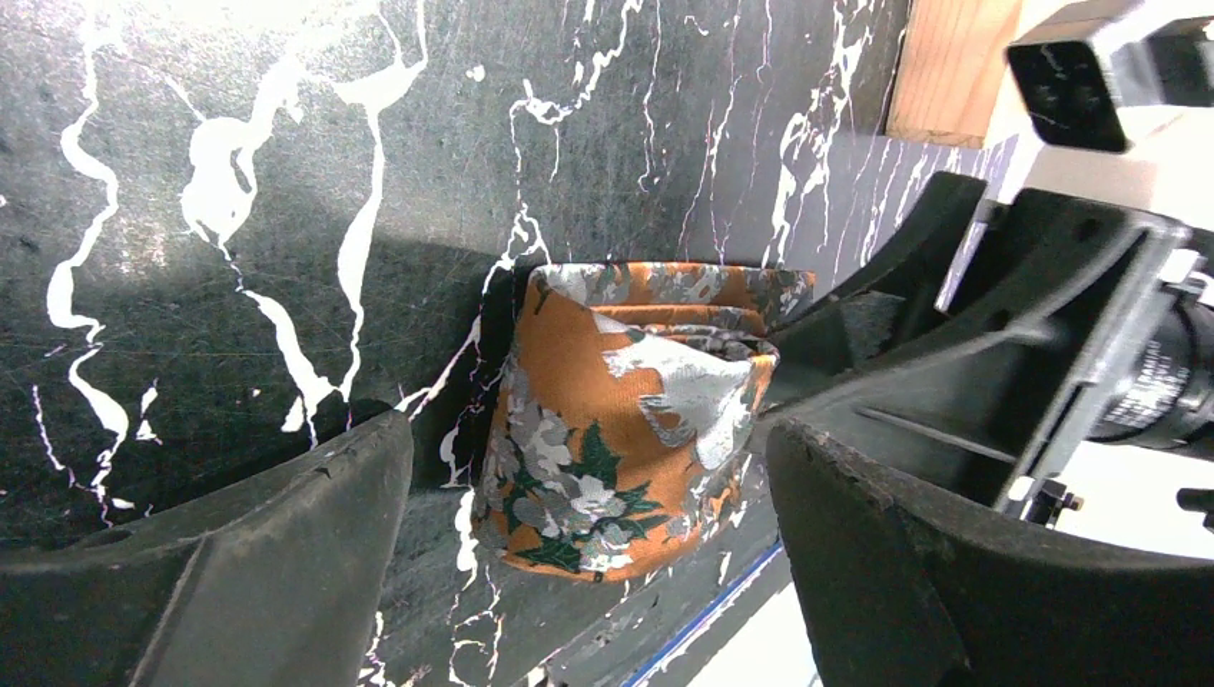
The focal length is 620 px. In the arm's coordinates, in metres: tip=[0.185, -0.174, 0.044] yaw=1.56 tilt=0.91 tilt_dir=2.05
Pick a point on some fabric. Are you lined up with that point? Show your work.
Fabric: pixel (643, 357)
Where the gripper would land if lowered straight down: (585, 422)
Gap right in the image ≈ 0.009 m
Gap up in the image ≈ 0.018 m
Image right, in the arm's axes = (cos(yaw), sin(yaw)) = (cos(1.56), sin(1.56)) = (0.011, 1.000)
Image up, in the arm's axes = (-sin(yaw), cos(yaw)) = (-1.000, 0.011)
Move = gap right × image right + gap up × image up = 0.009 × (0.011, 1.000) + 0.018 × (-1.000, 0.011) = (-0.018, 0.009) m
New position = tip + move = (0.185, -0.174) + (-0.018, 0.009) = (0.167, -0.165) m
Length of the move = √((-0.018)² + 0.009²) = 0.02012 m
Lined up (within 0.02 m)? 0.02012 ≥ 0.02, so no
